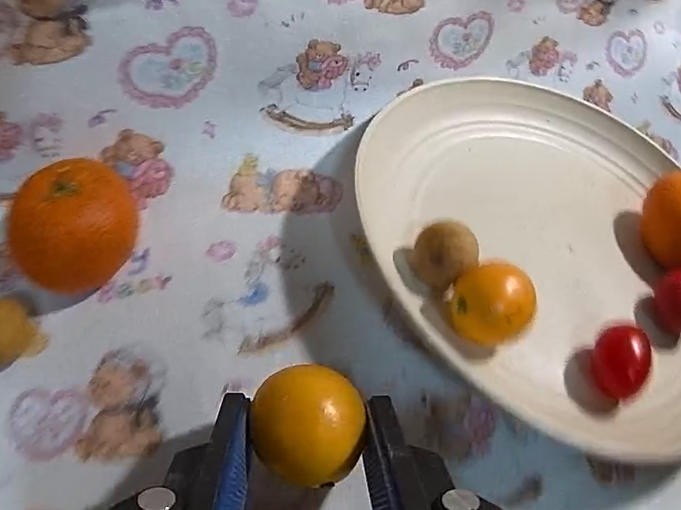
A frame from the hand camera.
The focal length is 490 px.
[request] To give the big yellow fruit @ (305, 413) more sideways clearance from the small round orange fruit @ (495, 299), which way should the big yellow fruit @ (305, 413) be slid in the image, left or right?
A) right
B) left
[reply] B
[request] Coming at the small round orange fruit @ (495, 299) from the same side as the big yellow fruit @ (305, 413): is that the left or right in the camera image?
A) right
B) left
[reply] B
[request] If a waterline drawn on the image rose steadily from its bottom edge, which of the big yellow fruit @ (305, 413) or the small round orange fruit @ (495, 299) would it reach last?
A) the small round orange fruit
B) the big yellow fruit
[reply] A
